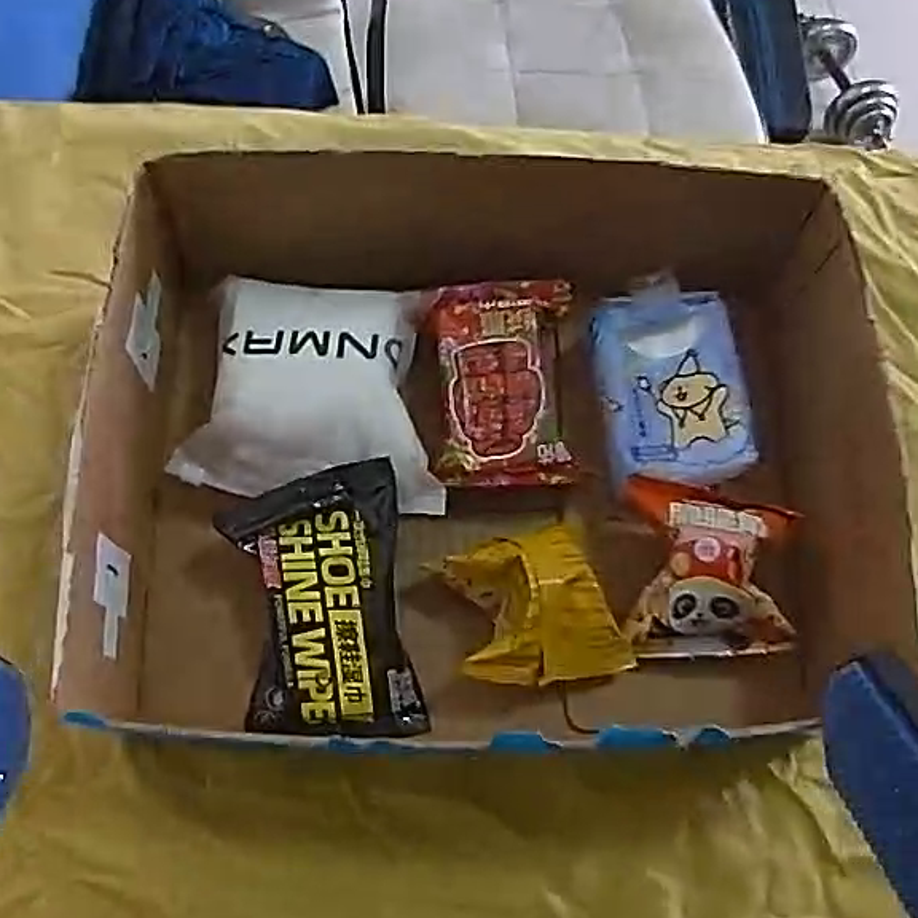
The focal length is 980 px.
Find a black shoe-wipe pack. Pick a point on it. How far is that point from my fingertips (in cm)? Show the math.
Where the fingertips would meet: pixel (414, 625), depth ~ 13.1 cm
Black shoe-wipe pack: pixel (332, 620), depth ~ 40.4 cm
Forward = object depth - fingertip depth = 40.4 - 13.1 = 27.3 cm
Right of the fingertips ~ -3.5 cm
Down from the fingertips ~ 7.1 cm
Total distance = sqrt(forward**2 + right**2 + down**2) = sqrt(27.3**2 + (-3.5)**2 + 7.1**2) = 28.4 cm
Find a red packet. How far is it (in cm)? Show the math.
Location: (499, 384)
Edge pixels: (495, 283), (501, 489)
Apparent span = sqrt((501 - 495)**2 + (489 - 283)**2) = 206 px
True span ~ 10.0 cm
Distance = focal length * true span / apparent span = 980 * 10.0 / 206 = 47.6 cm
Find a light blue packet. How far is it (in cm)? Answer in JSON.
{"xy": [674, 389], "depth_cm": 44.7}
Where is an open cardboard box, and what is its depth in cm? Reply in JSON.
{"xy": [870, 405], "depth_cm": 38.5}
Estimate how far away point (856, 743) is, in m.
0.10
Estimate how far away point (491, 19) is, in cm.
103.0
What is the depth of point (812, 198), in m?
0.43
